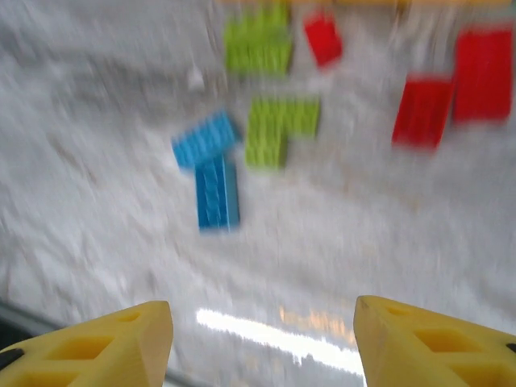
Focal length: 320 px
Which direction, right or left, do you sweep the small blue brick seen at [214, 135] to get it farther from the gripper, as the camera sees it?
A: left
B: right
-> A: left
If a rail moved the gripper sideways until it reached the small blue brick seen at [214, 135], would it carry the gripper left or right in the camera image?
A: left
B: right
-> A: left
